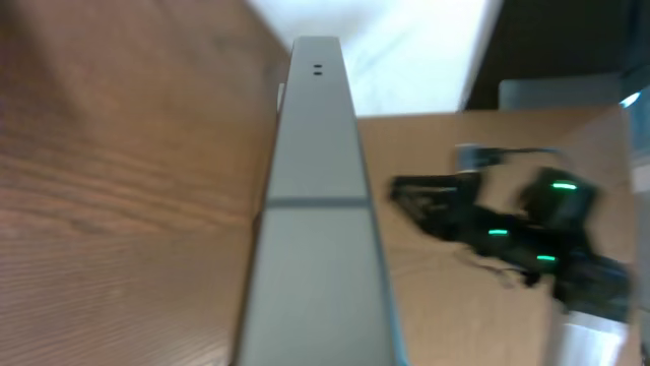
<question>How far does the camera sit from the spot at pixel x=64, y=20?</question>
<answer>25.5 centimetres</answer>
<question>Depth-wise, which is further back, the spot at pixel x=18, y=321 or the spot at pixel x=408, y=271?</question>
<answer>the spot at pixel x=408, y=271</answer>
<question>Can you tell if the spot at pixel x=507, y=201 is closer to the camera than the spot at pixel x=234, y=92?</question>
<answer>no</answer>
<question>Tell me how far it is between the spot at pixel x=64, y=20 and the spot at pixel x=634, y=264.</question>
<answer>116.3 centimetres</answer>
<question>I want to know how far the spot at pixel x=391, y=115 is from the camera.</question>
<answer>104.7 centimetres</answer>
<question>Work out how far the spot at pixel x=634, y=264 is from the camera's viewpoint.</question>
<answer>81.2 centimetres</answer>
